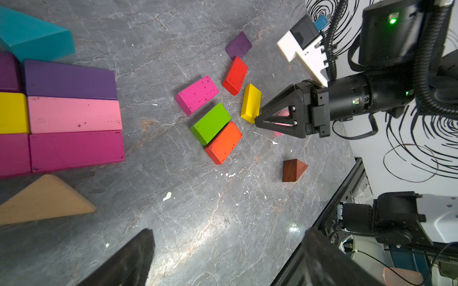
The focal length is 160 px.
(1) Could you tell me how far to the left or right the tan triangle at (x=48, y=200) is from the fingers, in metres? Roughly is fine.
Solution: 0.13 meters to the left.
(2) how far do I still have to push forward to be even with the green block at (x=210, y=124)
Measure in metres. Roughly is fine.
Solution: Around 0.15 meters to go.
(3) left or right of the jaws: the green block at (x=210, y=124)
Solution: Pretty sure it's left.
